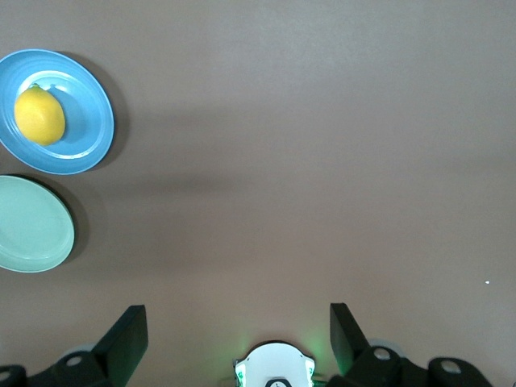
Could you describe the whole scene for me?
A plain greyish-brown surface fills most of the view, with a blue plate holding a lemon and an empty pale mint plate at the left edge. Two black gripper fingers reach in from the bottom, with a white rounded part between them and a faint green glow beside it.

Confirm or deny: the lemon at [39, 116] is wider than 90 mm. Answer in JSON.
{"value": false}

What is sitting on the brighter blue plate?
A yellow lemon

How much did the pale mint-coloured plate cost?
Can't tell from the photo

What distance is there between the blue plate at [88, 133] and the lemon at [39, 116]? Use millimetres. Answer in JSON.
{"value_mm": 75}

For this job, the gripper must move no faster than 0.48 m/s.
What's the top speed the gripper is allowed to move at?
The gripper may move at up to 0.48 m/s.

